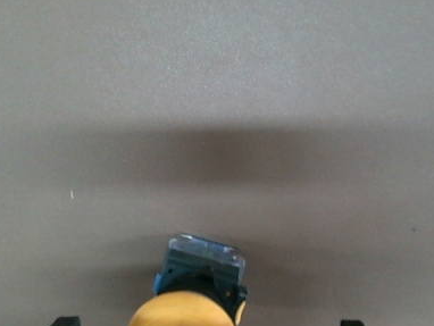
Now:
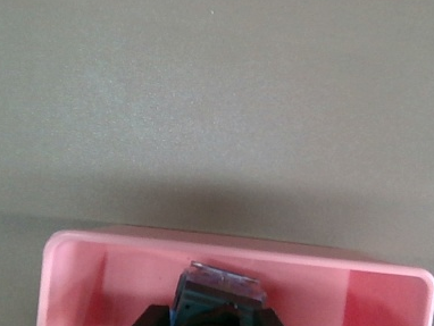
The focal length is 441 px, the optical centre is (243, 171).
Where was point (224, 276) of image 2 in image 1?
moved
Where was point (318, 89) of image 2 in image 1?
out of view
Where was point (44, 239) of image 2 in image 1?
out of view
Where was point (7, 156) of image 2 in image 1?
out of view
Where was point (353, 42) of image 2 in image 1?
out of view
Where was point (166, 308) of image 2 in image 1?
on the gripper
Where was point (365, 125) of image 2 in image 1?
out of view
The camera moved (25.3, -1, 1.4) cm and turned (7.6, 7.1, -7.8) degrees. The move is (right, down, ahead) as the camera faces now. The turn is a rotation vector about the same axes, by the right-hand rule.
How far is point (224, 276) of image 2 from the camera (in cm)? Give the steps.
Same point in image 1: it moved, so can't triangulate
Estimated depth ≈ 20.0 cm
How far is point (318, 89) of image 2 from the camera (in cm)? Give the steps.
Same point in image 1: out of view, so can't triangulate
Estimated depth ≈ 23.2 cm
